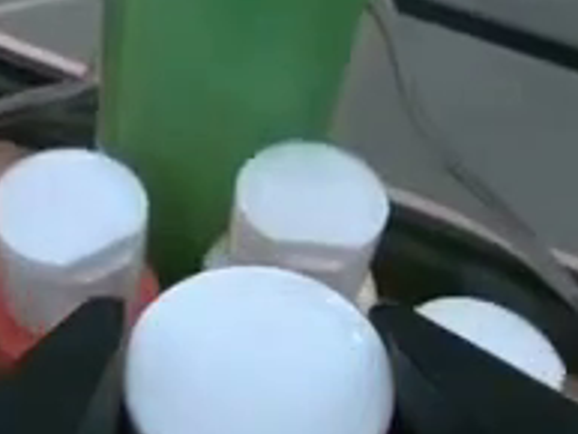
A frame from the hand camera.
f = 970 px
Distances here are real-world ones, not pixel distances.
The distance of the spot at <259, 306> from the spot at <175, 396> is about 1.3 cm.
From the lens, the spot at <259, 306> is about 9.9 cm away.
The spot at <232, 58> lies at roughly 16.5 cm from the camera.
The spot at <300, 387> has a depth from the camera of 9.4 cm.
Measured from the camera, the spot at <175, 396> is 9.1 cm away.
